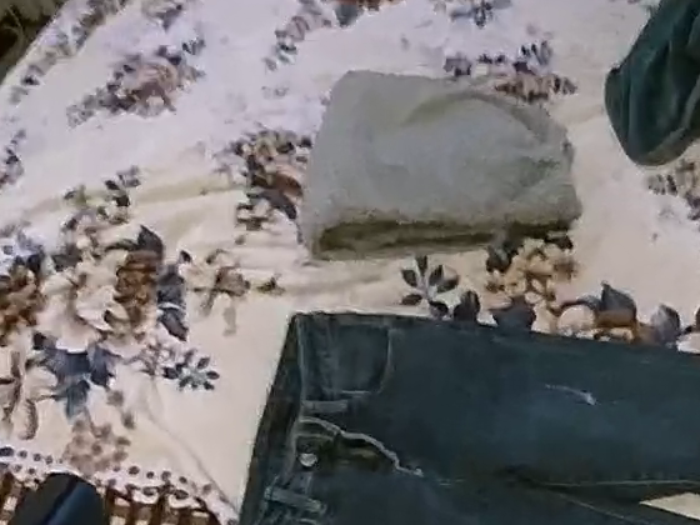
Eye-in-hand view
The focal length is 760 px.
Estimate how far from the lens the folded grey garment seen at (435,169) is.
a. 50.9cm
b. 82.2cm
b
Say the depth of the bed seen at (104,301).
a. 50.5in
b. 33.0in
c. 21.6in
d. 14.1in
b
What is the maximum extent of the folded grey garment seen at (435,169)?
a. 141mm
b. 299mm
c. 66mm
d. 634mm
b
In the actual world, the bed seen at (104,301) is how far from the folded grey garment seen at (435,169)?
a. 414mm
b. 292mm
a
